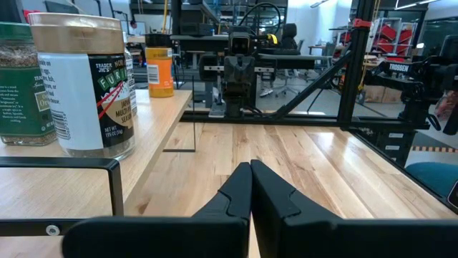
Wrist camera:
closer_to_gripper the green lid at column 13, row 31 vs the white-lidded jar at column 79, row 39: the white-lidded jar
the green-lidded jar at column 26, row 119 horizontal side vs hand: left
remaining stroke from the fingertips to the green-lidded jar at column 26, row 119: 4 inches
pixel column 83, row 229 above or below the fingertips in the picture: below
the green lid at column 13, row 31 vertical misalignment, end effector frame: up by 3 inches
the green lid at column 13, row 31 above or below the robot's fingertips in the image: above
